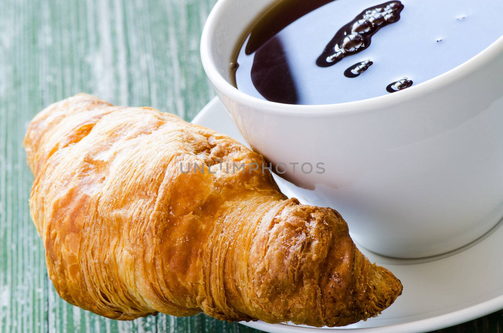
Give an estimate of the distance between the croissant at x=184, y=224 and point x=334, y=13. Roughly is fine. I get 9 cm.
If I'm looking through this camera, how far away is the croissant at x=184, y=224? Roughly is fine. 28 cm from the camera.
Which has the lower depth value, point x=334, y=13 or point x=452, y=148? The closer one is point x=452, y=148.
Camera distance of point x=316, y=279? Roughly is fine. The camera is 27 cm from point x=316, y=279.
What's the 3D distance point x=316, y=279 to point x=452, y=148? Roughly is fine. That's roughly 6 cm.
